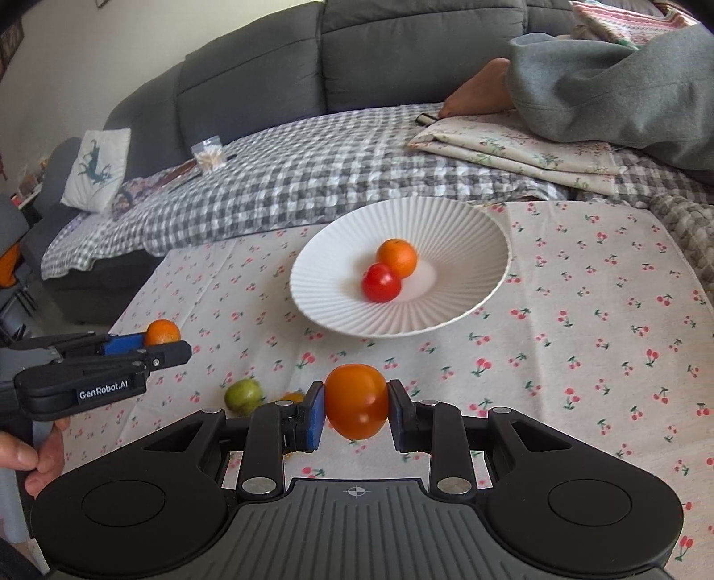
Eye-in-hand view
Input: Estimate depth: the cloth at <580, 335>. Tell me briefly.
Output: The z-distance from the camera to the cloth at <580, 335> is 24 cm.
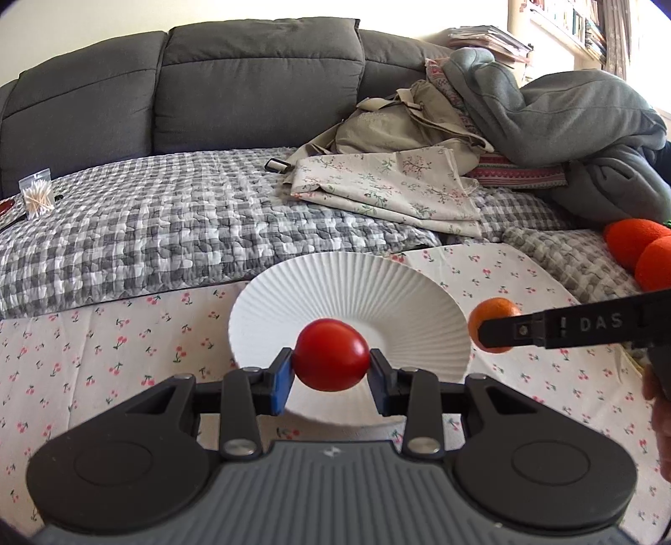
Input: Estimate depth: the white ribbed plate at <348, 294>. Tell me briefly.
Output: The z-distance from the camera to the white ribbed plate at <348, 294> is 33 cm.
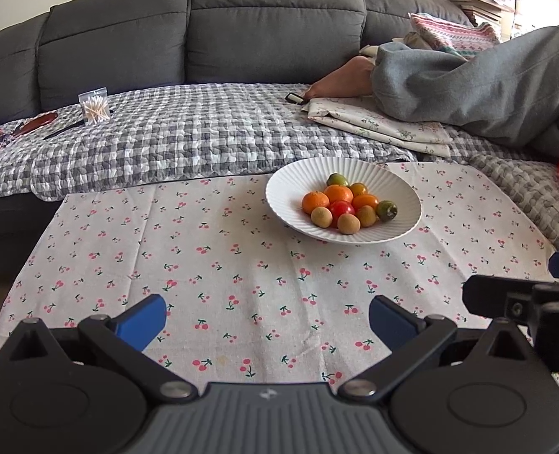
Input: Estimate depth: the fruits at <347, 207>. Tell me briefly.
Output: The z-distance from the camera to the fruits at <347, 207> is 39 cm.
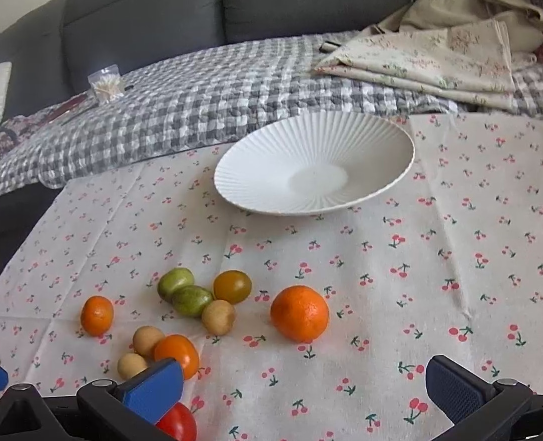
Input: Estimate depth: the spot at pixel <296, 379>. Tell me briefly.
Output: The z-distance from the camera to the spot at pixel <296, 379> is 24 cm.
